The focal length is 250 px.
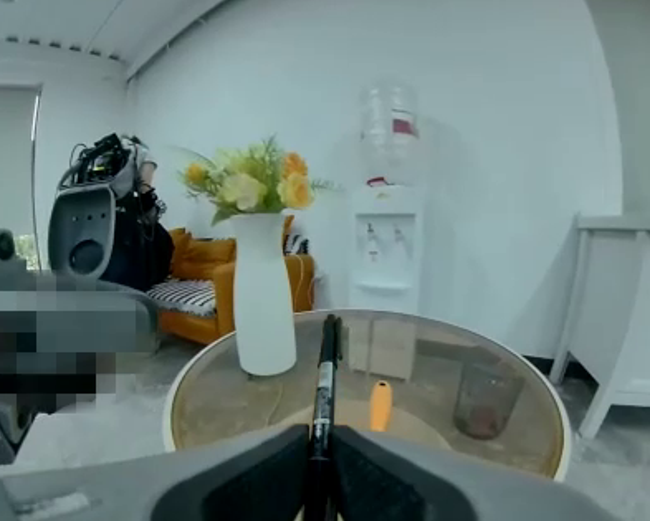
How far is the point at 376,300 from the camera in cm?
105.7

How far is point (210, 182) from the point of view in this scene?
1.115ft

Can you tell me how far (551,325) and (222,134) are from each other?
2.454 m

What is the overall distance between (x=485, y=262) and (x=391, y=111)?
81.7cm

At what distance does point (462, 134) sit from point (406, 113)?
1.133ft

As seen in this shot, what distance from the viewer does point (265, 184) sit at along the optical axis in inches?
12.38

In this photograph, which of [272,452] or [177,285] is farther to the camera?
[177,285]

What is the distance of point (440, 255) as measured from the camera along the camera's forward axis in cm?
120.9

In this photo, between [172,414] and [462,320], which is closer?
[172,414]

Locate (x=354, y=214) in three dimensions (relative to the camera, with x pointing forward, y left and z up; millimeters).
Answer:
(1065, -126, 199)

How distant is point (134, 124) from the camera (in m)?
2.424

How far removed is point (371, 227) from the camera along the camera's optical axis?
1046mm

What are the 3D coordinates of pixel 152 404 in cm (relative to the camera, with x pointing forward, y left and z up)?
(83.6, 75.4, -59.8)

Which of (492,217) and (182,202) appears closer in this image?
(492,217)

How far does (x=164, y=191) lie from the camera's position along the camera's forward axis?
222.2 cm

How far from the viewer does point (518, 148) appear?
3.264 feet

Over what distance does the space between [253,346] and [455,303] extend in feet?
3.776

